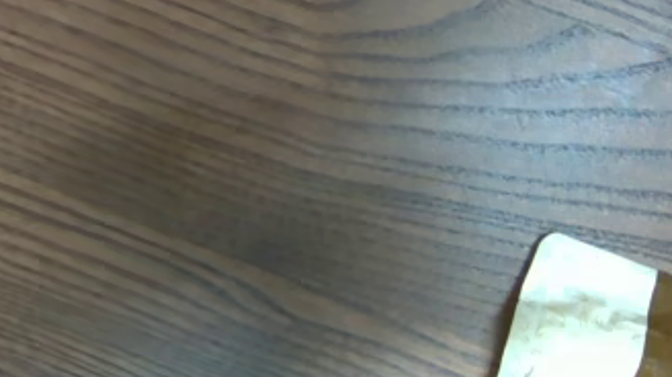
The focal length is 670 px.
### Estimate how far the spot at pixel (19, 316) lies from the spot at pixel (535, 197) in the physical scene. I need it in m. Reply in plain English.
The segment joining the spot at pixel (535, 197) and the spot at pixel (19, 316) has a length of 0.204 metres.

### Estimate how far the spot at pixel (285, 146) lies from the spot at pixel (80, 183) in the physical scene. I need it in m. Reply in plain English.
The segment joining the spot at pixel (80, 183) and the spot at pixel (285, 146) has a length of 0.080 metres.

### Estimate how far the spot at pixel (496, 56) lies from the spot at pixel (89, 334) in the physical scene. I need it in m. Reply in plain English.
The segment joining the spot at pixel (89, 334) and the spot at pixel (496, 56) has a length of 0.188 metres.

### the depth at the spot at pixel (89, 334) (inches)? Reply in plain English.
The spot at pixel (89, 334) sits 10.1 inches from the camera.

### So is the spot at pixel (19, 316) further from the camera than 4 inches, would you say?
yes

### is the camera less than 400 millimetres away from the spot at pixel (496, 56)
yes

